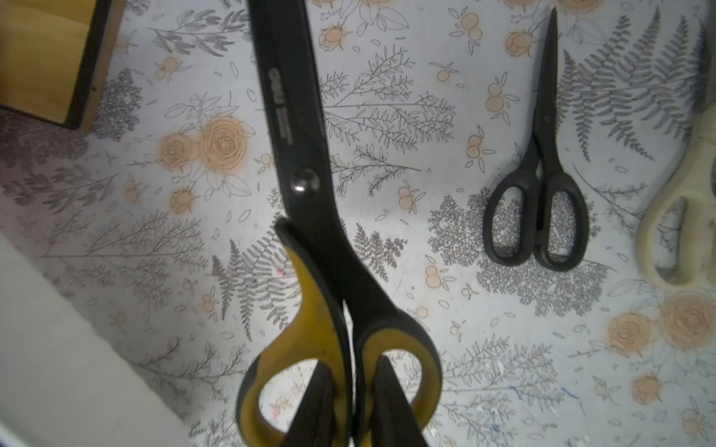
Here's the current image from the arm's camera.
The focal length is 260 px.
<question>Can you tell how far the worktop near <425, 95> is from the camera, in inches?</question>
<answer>Approximately 7.7 in</answer>
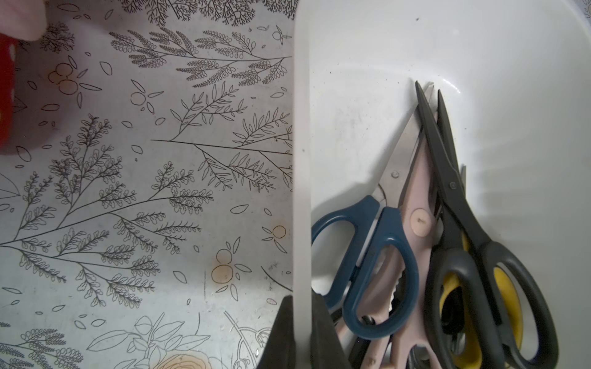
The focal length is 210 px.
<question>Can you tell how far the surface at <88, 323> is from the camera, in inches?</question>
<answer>Approximately 4.5 in</answer>
